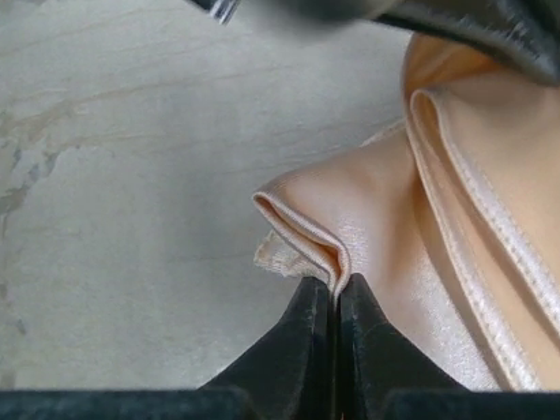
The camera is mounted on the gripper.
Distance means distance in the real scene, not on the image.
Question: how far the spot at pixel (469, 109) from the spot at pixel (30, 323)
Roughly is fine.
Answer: Roughly 0.16 m.

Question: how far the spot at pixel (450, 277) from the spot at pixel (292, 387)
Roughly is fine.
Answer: Roughly 0.09 m.

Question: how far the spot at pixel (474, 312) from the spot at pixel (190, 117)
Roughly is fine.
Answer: Roughly 0.13 m.

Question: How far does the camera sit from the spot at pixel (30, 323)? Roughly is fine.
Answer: It's about 0.21 m away.

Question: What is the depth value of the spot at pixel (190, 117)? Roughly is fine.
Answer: The depth is 0.23 m.

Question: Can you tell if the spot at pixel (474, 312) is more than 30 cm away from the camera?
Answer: No.

